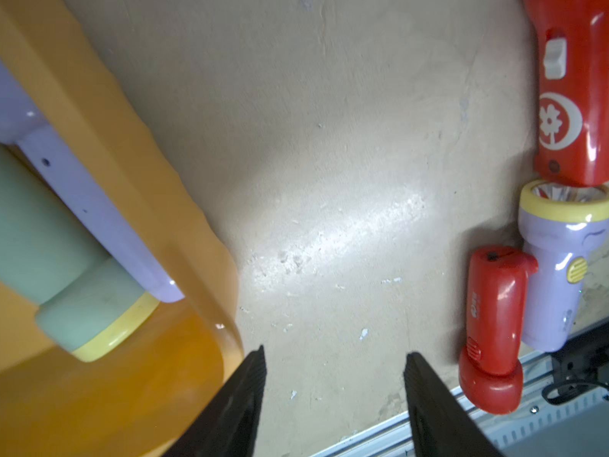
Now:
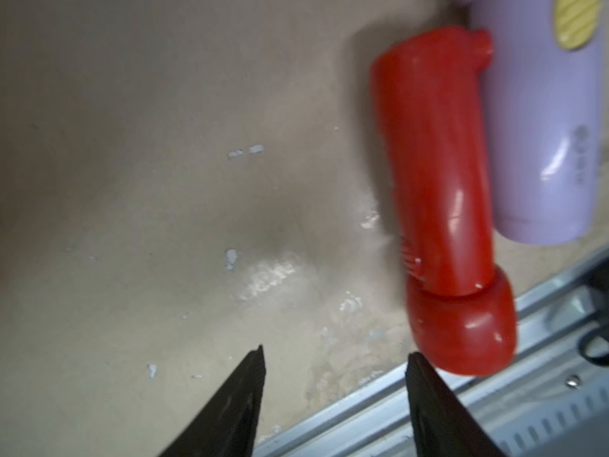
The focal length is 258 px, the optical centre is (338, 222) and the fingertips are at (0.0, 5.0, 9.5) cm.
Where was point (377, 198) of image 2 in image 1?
[454, 307]
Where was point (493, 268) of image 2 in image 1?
[516, 363]
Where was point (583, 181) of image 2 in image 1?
[565, 330]
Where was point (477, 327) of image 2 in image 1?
[502, 390]
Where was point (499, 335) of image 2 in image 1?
[512, 396]
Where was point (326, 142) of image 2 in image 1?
[435, 279]
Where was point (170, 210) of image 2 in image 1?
[340, 307]
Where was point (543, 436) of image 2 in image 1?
[510, 441]
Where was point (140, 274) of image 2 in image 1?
[309, 340]
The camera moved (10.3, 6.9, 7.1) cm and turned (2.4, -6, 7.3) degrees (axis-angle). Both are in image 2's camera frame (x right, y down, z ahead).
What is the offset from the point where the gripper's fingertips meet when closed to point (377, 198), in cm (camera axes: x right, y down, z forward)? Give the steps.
Same point in image 1: (454, 307)
Lens distortion: small
With the camera's turn undone = (454, 307) rotated by (-2.4, 6, -7.3) degrees = (502, 306)
Shift in x = 502 - 377 = 125 px
Pixels from centre = 502 - 338 = 164 px
Depth = (focal length × move right - pixels from centre × move ahead) / shift = (258 × 10.3 - 164 × 7.1) / 125 = (2657.4 - 1164.4) / 125 = 1493 / 125 = 11.9 cm
Right of the camera = (x - centre x) × depth / focal length = (377 - 338) × 11.9 / 258 = 1.8 cm
Down from the camera = (y - centre y) × depth / focal length = (198 - 222) × 11.9 / 258 = -1.1 cm
Offset = (right, down, depth) - fingertips = (1.8, -1.1, 11.9) - (0.0, 5.0, 9.5) = (1.8, -6.1, 2.4) cm
Between the fingers? no
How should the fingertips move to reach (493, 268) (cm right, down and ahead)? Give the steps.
Same point in image 1: (516, 363)
Lens distortion: small, but non-square pixels can throw off triangulation
Depth ≈ 10.9 cm
Right of the camera ≈ 6.6 cm
Down from the camera ≈ 1.8 cm
Offset = (right, down, depth) - fingertips = (6.6, 1.8, 10.9) - (0.0, 5.0, 9.5) = (6.6, -3.2, 1.4) cm
Between the fingers? no
